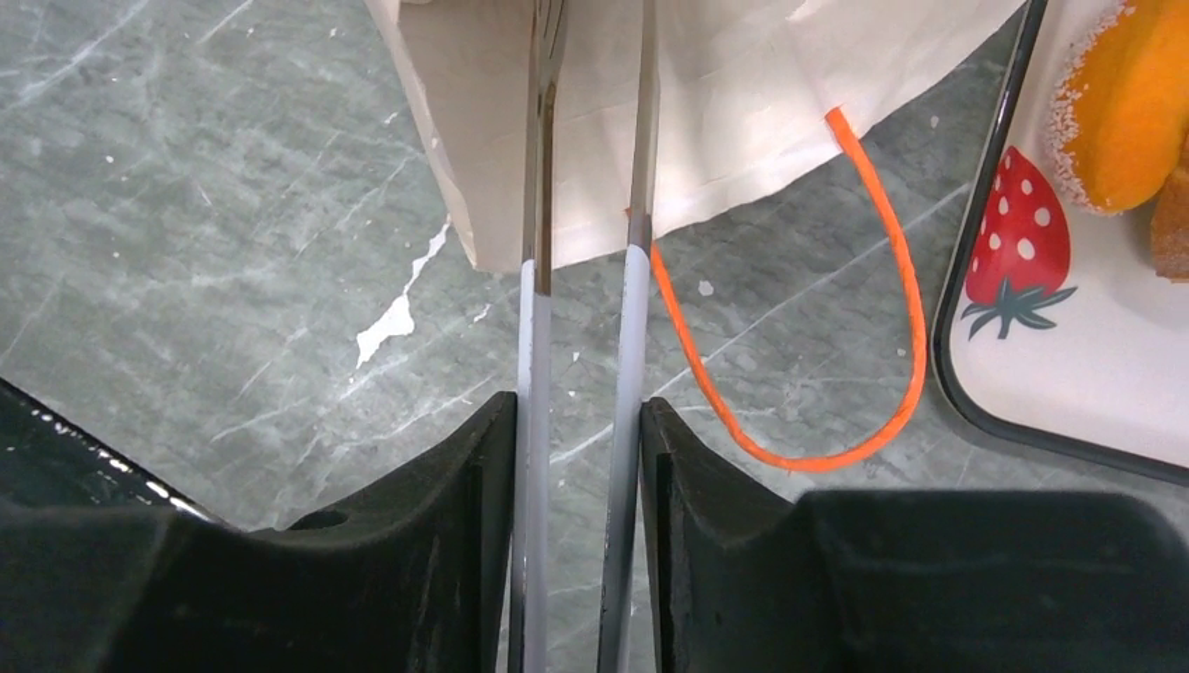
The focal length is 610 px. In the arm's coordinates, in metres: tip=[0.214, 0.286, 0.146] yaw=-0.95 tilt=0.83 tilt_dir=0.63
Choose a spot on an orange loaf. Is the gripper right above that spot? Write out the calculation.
Orange loaf: at (1116, 129)
Spot straight below the gripper: (597, 362)
Gap right in the image ~ 0.200 m
Gap up in the image ~ 0.093 m
Image right, in the arm's axes = (cos(yaw), sin(yaw)) = (cos(-0.95), sin(-0.95)) = (0.582, -0.813)
Image up, in the arm's axes = (-sin(yaw), cos(yaw)) = (0.813, 0.582)
Move = gap right * image right + gap up * image up = 0.200 * (0.582, -0.813) + 0.093 * (0.813, 0.582) = (0.192, -0.108) m
New position = tip + move = (0.214, 0.286) + (0.192, -0.108) = (0.406, 0.178) m
Length of the move = sqrt(0.192**2 + (-0.108)**2) = 0.220 m
Lined up (within 0.02 m)? 0.220 >= 0.02, so no
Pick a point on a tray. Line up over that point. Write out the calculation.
Tray: at (1059, 342)
Spot straight below the gripper: (597, 362)
Gap right in the image ~ 0.217 m
Gap up in the image ~ 0.008 m
Image right, in the arm's axes = (cos(yaw), sin(yaw)) = (cos(-0.95), sin(-0.95)) = (0.582, -0.813)
Image up, in the arm's axes = (-sin(yaw), cos(yaw)) = (0.813, 0.582)
Move = gap right * image right + gap up * image up = 0.217 * (0.582, -0.813) + 0.008 * (0.813, 0.582) = (0.133, -0.172) m
New position = tip + move = (0.214, 0.286) + (0.133, -0.172) = (0.347, 0.114) m
Length of the move = sqrt(0.133**2 + (-0.172)**2) = 0.217 m
Lined up to begin with (within 0.02 m)? 0.217 >= 0.02, so no
